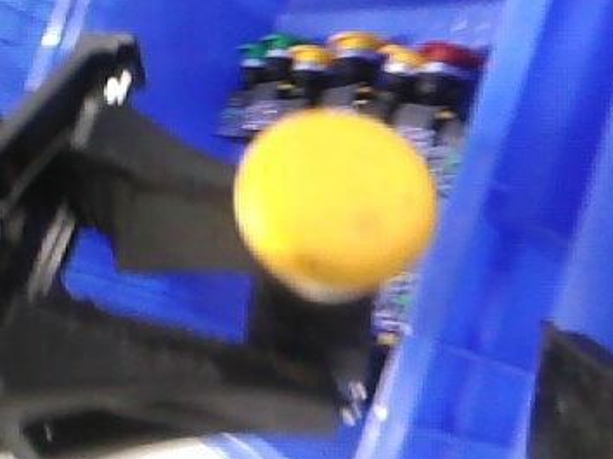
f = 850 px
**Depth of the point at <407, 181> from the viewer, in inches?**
5.6 in

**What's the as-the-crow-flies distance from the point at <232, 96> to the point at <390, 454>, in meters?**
0.435 m

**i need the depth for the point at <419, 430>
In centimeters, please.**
25.5 cm

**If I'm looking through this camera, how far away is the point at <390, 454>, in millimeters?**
255 mm

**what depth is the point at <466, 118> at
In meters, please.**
0.451 m

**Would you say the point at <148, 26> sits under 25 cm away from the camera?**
No

